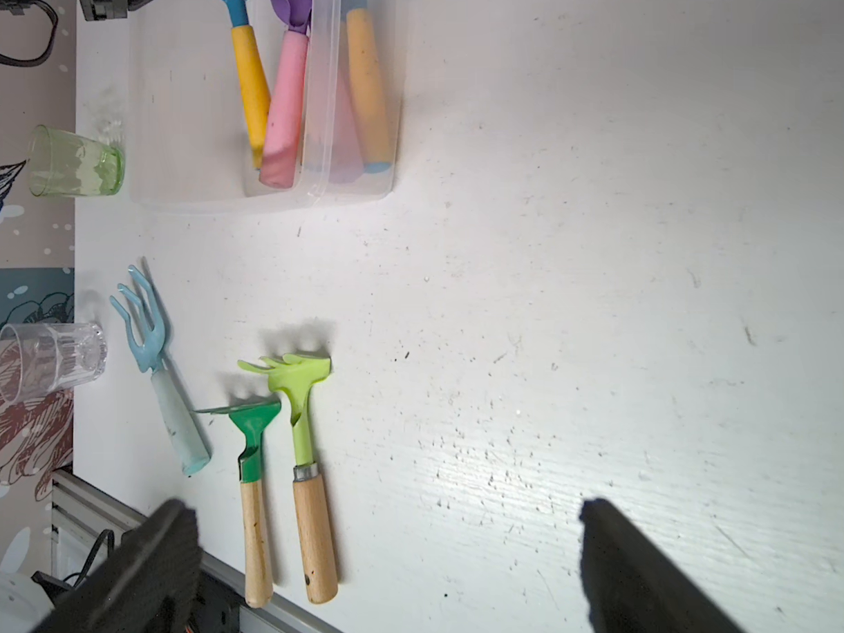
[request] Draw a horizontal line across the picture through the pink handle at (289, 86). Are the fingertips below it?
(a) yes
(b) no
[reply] a
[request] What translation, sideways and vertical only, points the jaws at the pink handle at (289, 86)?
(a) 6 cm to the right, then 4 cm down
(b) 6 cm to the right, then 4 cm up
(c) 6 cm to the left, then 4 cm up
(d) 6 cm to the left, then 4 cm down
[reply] c
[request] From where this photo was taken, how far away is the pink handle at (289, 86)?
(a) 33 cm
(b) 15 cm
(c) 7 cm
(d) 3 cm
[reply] a
